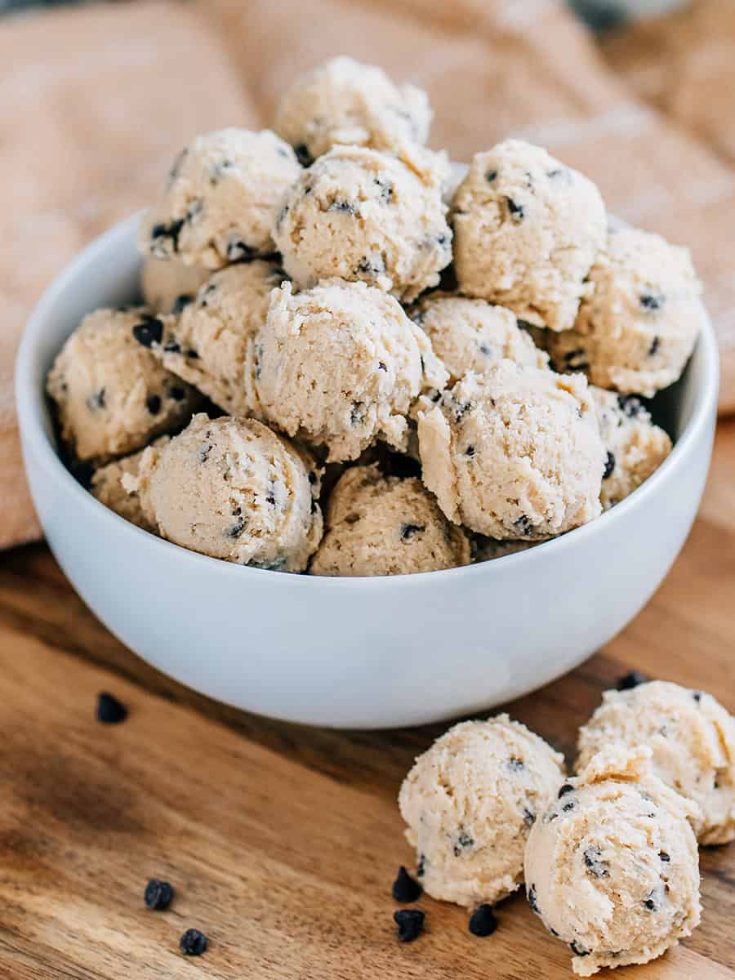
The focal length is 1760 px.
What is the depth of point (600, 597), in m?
0.378
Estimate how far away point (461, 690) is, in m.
0.381
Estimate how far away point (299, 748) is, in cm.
41.0
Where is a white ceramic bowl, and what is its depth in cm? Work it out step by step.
Position in the image: (354, 617)
Edge pixels: (41, 519), (634, 612)
Span in the image = sqrt((634 - 41)**2 + (612 - 519)**2) = 600 px
Physical span ~ 12.8 cm
Distance from the camera = focal length * physical span / span in the image = 1760 * 12.8 / 600 = 37.5 cm
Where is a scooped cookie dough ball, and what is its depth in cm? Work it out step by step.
Position in the image: (616, 863)
Edge pixels: (613, 965), (617, 748)
Span in the image = sqrt((617 - 613)**2 + (965 - 748)**2) = 217 px
Physical span ~ 4.4 cm
Distance from the camera = focal length * physical span / span in the image = 1760 * 4.4 / 217 = 35.7 cm
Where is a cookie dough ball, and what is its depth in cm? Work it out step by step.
Position in the image: (526, 233)
Edge pixels: (505, 141), (552, 329)
Span in the image = sqrt((552 - 505)**2 + (329 - 141)**2) = 194 px
Physical span ~ 4.3 cm
Distance from the camera = focal length * physical span / span in the image = 1760 * 4.3 / 194 = 39.0 cm
